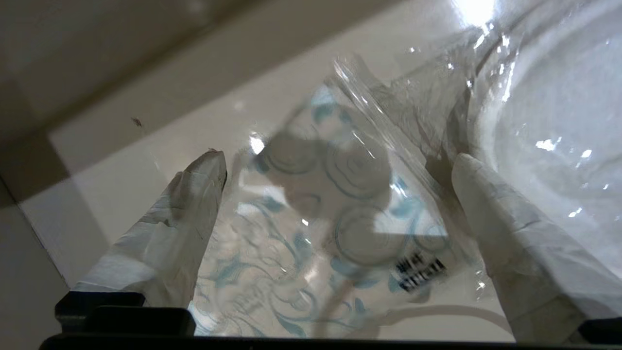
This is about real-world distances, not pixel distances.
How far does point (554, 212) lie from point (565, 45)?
5.5 centimetres

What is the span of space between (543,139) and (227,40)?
14.8 cm

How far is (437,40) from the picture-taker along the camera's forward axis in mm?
129

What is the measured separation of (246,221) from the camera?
15.1cm

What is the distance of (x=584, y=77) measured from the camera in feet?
0.315

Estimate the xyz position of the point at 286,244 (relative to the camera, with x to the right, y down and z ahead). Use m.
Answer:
(-0.011, 0.029, 0.145)

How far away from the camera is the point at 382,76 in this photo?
0.136 meters

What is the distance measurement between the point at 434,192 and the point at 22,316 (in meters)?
0.283

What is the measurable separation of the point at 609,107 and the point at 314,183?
0.101 m

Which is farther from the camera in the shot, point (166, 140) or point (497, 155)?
point (166, 140)

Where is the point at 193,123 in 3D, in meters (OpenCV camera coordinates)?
(-0.068, -0.033, 0.182)

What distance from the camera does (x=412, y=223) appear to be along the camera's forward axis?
12.6cm

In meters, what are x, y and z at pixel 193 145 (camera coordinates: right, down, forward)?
(-0.069, -0.021, 0.185)

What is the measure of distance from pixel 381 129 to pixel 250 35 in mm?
87

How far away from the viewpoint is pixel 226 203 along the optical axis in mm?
154

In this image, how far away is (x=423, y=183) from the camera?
0.414ft

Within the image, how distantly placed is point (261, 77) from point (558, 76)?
4.99 inches

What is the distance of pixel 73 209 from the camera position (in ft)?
0.733

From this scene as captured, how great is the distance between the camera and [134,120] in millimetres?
192

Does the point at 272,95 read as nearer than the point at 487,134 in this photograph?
No
